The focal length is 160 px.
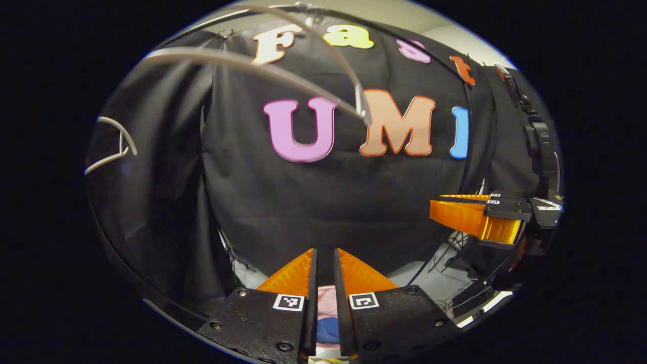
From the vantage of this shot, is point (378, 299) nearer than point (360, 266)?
Yes

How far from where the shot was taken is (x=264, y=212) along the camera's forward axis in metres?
0.44

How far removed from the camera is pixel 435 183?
15.72 inches

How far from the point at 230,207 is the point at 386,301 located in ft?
1.66

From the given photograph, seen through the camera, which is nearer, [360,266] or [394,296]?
[394,296]

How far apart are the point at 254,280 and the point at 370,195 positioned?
585 millimetres

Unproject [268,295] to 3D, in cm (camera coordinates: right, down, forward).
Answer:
(-2.8, 6.6, 6.2)

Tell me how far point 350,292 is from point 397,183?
387 millimetres

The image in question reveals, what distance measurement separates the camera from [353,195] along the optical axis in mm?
418

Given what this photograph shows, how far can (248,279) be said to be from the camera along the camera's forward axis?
507 millimetres

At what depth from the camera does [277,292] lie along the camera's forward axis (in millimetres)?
71

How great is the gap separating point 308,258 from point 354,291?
58mm

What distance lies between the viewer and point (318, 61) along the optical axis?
0.30 meters

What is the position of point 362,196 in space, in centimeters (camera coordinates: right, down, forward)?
(10.4, 3.7, 41.7)

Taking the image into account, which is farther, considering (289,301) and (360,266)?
(360,266)

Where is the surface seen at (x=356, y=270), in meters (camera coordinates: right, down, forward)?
(0.024, 0.069, 0.098)

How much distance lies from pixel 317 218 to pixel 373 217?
157 mm

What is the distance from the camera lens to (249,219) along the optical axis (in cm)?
44.7

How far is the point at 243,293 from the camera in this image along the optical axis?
0.06 m

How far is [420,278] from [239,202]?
86.1cm

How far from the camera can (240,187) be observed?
1.434 feet
